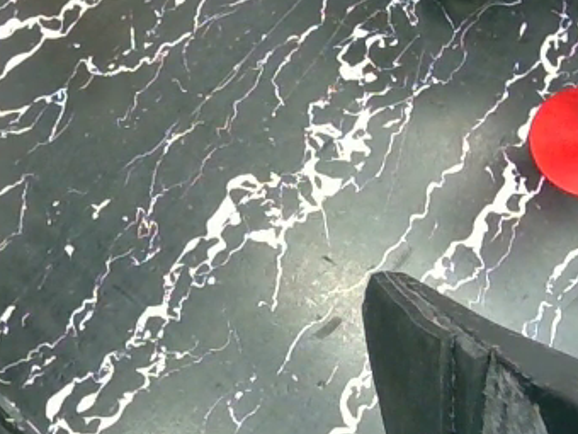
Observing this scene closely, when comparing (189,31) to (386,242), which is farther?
(189,31)

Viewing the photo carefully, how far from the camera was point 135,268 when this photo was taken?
43.0 cm

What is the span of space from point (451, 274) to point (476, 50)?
0.154 m

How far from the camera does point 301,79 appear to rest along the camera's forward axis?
0.461m

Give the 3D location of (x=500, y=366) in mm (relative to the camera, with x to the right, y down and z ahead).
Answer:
(28, 20, 94)

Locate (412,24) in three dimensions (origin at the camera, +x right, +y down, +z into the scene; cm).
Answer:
(8.3, -13.2, 46.9)

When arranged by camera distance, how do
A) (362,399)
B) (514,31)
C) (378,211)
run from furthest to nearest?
(514,31) > (378,211) > (362,399)

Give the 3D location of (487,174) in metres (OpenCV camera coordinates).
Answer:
(0.125, -0.027, 0.444)

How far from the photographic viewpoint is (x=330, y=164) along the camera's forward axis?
44.6cm

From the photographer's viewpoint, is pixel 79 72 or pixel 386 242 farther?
pixel 79 72

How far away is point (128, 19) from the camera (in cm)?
47.3

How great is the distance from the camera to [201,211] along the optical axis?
1.440 ft

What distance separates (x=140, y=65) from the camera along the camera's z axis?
464mm

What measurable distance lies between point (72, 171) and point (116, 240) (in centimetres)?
6.0

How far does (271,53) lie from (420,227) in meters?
0.155

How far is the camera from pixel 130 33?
470 mm

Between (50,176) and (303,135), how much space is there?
175 millimetres

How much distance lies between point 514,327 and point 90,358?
26.1 centimetres

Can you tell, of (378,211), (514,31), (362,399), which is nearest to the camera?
(362,399)

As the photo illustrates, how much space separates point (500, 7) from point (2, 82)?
1.158ft

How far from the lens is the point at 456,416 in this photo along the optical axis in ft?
0.344

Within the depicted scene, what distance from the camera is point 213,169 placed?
0.446 m
